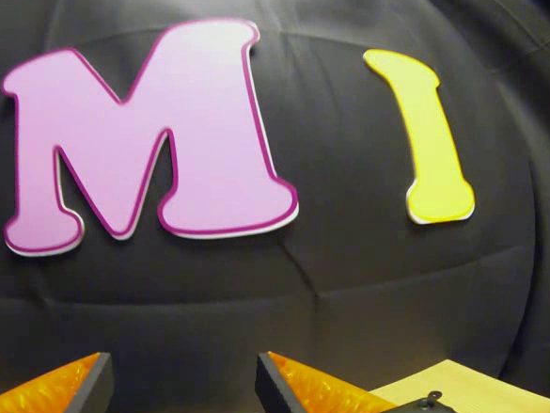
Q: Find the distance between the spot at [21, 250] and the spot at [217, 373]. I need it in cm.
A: 28.9
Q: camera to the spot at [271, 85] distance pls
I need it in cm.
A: 33.0
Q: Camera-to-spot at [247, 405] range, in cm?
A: 31.8
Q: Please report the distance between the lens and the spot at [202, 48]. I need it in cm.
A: 31.2
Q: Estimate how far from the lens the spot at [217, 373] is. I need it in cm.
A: 30.5
